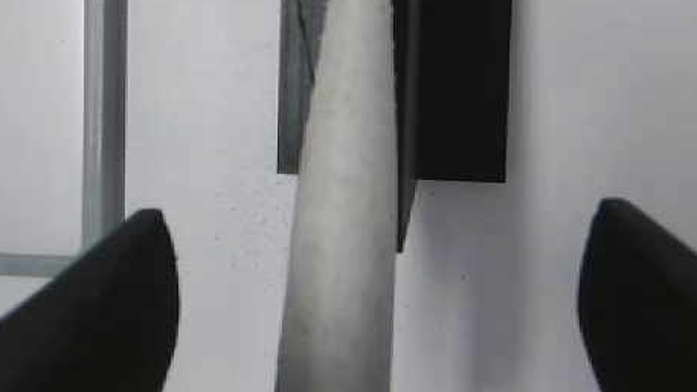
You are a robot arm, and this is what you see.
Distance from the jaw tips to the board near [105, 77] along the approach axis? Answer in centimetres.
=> Approximately 14.3 centimetres.
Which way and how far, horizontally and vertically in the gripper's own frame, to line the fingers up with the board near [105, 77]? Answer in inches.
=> You'd move 3.6 inches to the left and 0.9 inches down.
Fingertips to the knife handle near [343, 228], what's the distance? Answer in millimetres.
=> 9 millimetres from the fingertips.
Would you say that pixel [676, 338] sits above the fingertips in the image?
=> No.
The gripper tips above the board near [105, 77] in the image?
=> No.
